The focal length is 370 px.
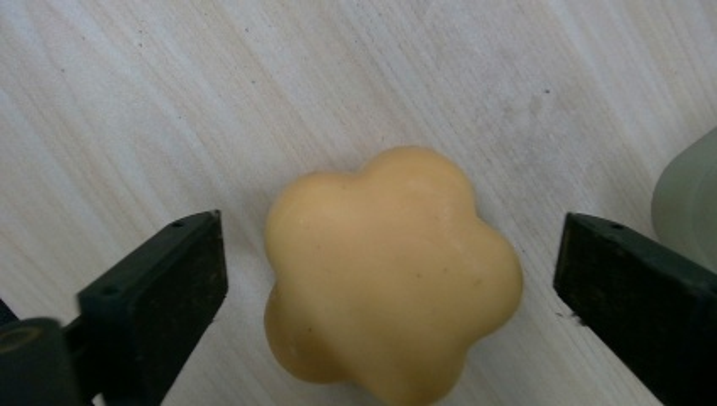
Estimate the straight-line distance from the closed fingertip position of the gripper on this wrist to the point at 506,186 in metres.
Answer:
0.040

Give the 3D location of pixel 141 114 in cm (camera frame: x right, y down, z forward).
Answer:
(-6.4, -2.6, 10.8)

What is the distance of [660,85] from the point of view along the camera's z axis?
11.4 cm

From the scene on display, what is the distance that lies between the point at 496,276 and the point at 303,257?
0.042 metres

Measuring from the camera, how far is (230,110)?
0.357ft

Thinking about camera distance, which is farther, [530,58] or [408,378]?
[530,58]

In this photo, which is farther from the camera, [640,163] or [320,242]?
[640,163]

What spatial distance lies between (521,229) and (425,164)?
2.11 inches

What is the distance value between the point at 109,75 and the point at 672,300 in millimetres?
144

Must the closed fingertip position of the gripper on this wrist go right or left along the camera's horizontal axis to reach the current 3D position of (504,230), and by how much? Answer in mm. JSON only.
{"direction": "right", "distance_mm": 38}

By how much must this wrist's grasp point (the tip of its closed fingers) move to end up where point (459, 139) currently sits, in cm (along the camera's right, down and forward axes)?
(2.2, -2.6, 0.1)

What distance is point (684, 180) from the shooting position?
108 millimetres

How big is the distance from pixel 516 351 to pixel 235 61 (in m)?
0.127

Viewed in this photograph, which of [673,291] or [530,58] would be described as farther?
[530,58]

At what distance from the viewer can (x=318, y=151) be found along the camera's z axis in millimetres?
111

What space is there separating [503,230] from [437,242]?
48 mm

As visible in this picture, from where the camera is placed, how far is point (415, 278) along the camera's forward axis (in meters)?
0.078

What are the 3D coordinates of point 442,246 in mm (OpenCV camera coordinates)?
(18, 9, 79)

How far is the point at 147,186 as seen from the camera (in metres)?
0.110

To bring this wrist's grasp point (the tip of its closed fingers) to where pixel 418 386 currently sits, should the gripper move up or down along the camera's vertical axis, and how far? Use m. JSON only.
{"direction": "down", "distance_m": 0.034}

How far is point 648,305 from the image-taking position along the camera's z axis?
6.6cm

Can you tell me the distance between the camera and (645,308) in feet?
0.218

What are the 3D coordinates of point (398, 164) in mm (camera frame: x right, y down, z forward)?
(9, -8, 83)

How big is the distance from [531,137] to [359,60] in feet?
0.191

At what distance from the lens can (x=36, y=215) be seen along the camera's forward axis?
4.34 inches
